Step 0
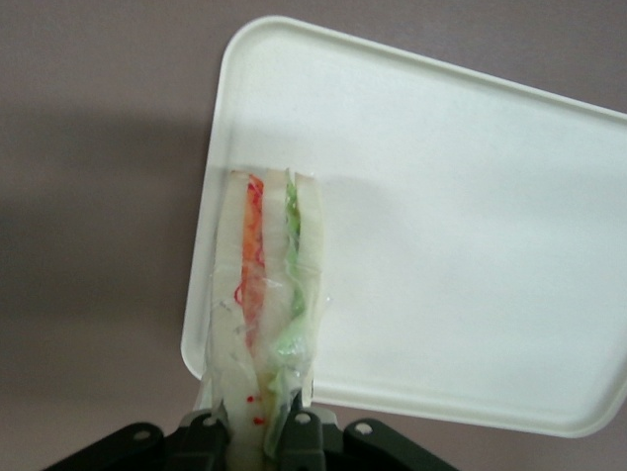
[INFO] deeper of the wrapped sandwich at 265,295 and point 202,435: the wrapped sandwich at 265,295
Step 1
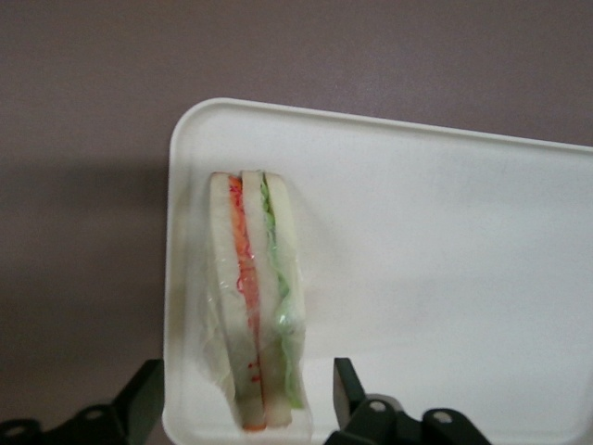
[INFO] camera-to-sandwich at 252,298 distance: 190mm
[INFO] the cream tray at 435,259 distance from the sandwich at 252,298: 156mm
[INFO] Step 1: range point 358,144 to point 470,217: 105mm
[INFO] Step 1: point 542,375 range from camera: 311mm
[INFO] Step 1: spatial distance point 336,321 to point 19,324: 230mm
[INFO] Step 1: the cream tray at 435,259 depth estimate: 277mm
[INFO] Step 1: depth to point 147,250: 254mm
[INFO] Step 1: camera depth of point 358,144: 252mm
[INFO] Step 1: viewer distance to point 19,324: 256mm
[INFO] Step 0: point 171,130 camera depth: 253mm
